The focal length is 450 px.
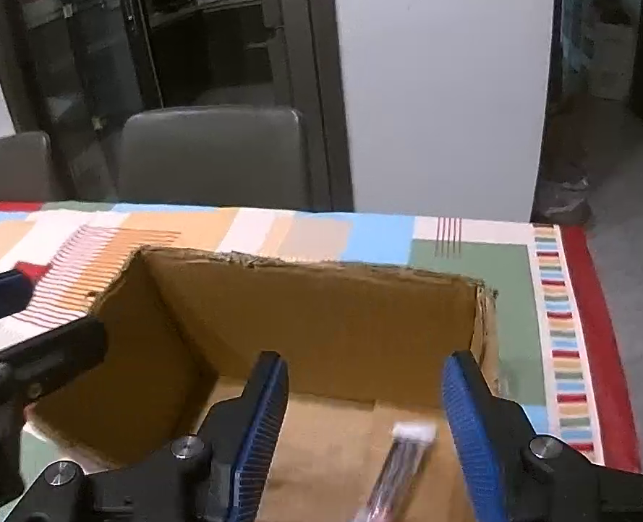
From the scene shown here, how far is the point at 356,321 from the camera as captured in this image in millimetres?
281

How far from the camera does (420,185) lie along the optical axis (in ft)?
4.591

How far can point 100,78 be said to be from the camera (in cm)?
155.3

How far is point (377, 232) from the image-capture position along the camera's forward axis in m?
0.541

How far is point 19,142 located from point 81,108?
1042mm

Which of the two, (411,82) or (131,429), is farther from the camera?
(411,82)

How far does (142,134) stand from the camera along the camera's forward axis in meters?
0.712

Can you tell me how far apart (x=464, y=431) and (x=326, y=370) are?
0.782 ft

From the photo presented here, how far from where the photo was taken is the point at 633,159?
1997mm

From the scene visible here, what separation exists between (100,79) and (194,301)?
166.7 cm

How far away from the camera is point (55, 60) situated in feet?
5.023

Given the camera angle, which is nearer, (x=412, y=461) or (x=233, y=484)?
(x=233, y=484)

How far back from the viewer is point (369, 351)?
0.299 metres

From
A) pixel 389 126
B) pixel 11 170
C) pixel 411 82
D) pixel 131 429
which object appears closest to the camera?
pixel 131 429

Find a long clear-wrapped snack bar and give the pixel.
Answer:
(395,477)

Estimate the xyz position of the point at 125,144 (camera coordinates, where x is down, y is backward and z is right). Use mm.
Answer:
(-203, -725, -354)

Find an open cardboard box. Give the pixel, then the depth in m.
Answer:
(329, 314), 0.285 m

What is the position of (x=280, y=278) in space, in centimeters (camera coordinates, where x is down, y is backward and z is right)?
(1.1, -27.6, -2.6)

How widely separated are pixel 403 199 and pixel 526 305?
107.3 centimetres
